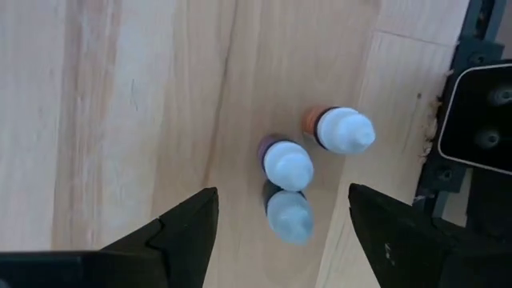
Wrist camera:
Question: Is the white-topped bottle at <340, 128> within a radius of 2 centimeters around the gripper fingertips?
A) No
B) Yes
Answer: A

